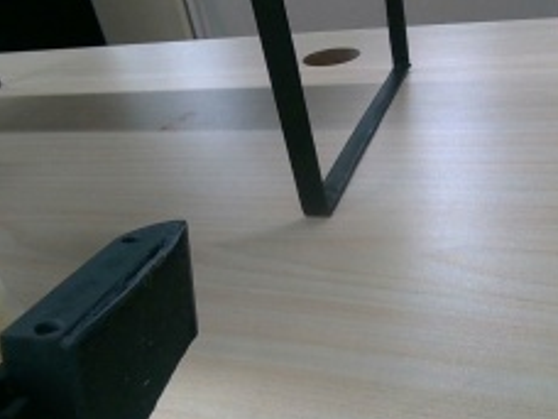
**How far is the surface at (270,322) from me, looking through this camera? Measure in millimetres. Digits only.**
172

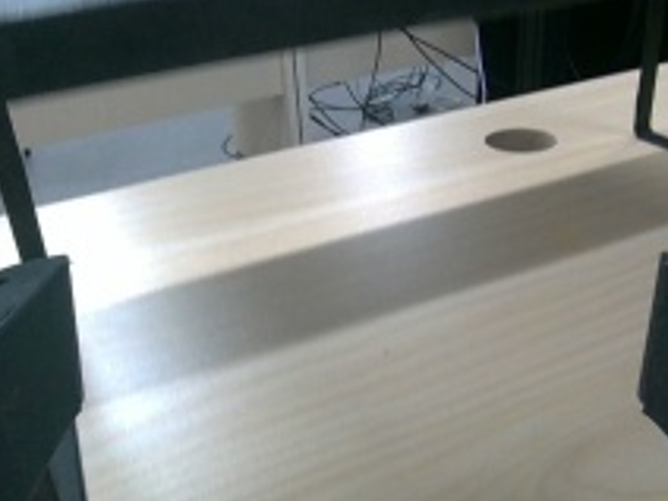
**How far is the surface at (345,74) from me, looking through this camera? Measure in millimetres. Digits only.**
1581

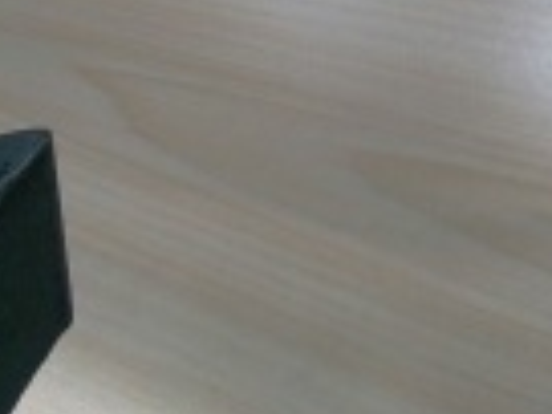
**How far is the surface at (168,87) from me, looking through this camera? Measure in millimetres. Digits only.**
212

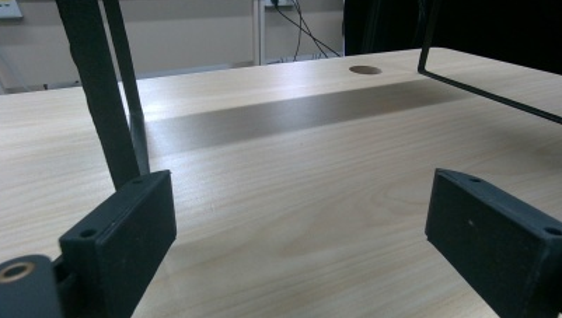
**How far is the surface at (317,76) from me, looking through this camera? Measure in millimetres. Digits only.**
391

